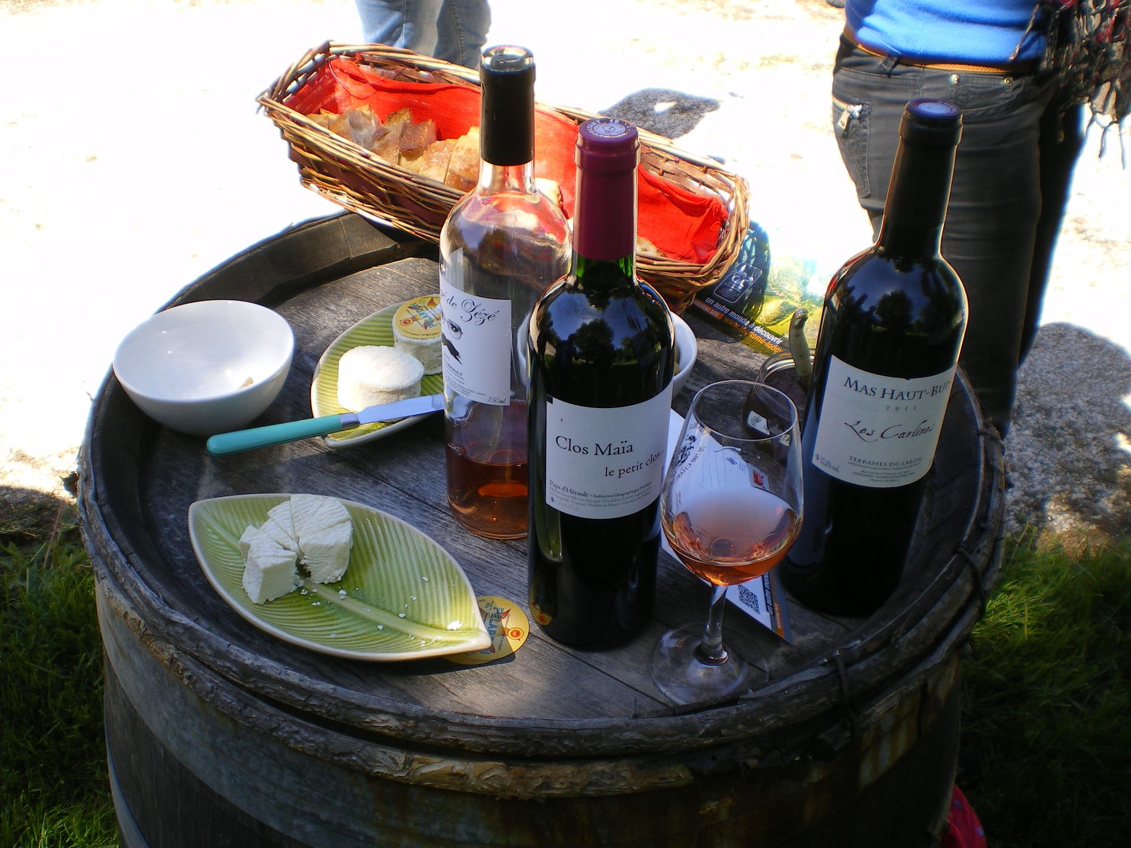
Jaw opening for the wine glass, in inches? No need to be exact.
3

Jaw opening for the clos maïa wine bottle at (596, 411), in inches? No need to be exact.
3

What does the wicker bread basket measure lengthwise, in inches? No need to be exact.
16

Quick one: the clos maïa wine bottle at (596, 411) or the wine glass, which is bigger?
clos maïa wine bottle

